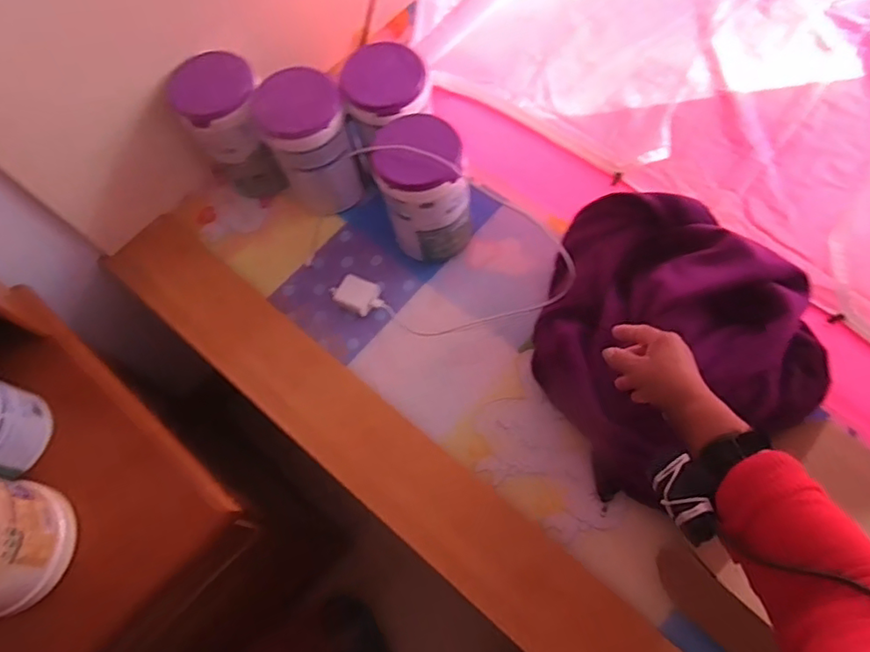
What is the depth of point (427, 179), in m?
0.80
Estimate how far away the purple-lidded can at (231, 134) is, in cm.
91.3
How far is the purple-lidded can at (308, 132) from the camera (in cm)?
90.3
